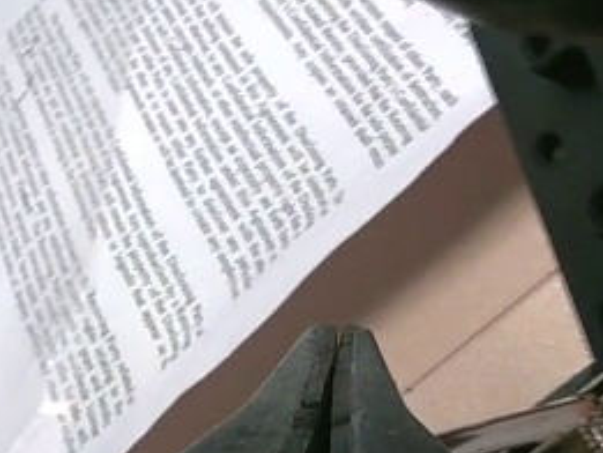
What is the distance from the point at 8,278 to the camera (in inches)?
10.77

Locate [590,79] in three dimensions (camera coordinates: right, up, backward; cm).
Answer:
(2.9, 1.4, -8.8)

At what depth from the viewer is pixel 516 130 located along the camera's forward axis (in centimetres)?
9.5

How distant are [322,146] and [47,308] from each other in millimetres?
92

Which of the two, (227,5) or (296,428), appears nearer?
(296,428)

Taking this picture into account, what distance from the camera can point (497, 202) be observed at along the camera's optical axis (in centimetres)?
19.5

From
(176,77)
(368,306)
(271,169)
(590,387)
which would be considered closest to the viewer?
(590,387)

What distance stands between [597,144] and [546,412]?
9.0 cm

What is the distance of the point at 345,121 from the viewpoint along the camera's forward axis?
228mm

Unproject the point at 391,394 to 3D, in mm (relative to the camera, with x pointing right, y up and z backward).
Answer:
(11, -20, -110)

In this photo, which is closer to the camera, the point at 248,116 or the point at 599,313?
the point at 599,313

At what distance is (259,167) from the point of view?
0.779ft

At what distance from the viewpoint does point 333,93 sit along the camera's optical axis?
23.4 centimetres

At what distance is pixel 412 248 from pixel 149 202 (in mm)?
85

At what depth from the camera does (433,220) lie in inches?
7.94

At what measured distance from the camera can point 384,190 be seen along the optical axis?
209 millimetres

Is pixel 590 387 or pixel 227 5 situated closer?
pixel 590 387

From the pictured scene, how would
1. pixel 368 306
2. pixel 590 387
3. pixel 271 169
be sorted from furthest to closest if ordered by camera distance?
pixel 271 169 → pixel 368 306 → pixel 590 387

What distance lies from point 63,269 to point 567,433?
154 mm

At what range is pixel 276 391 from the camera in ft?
0.367

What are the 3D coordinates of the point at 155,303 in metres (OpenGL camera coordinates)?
(-0.037, -0.020, -0.239)
